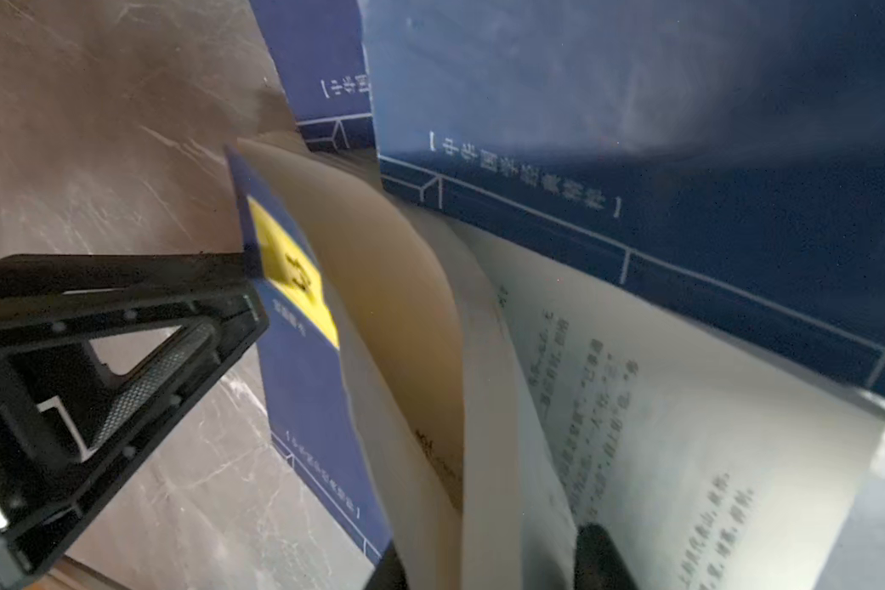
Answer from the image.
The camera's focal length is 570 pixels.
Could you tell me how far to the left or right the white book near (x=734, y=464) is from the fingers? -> Measured left/right from the fingertips, the white book near (x=734, y=464) sits 4.8 centimeters right.
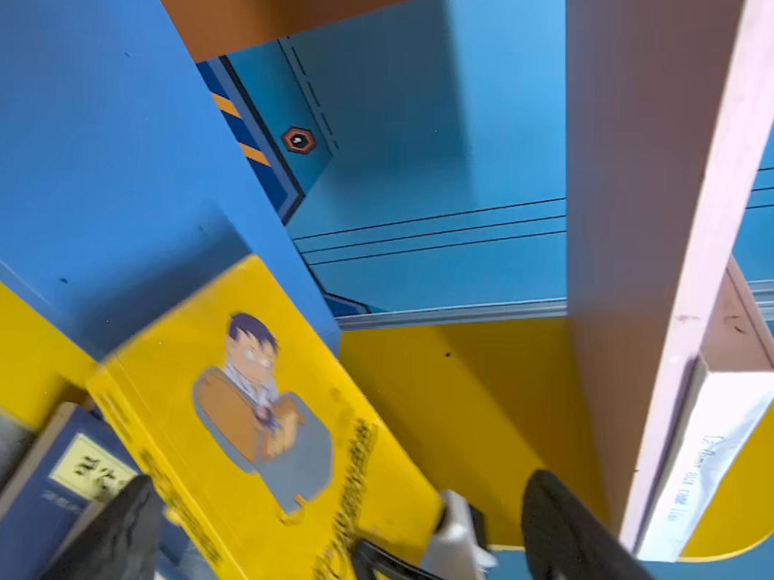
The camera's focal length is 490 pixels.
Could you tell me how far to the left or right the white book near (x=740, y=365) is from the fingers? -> Measured left/right from the fingertips, the white book near (x=740, y=365) sits 15.0 centimeters right.
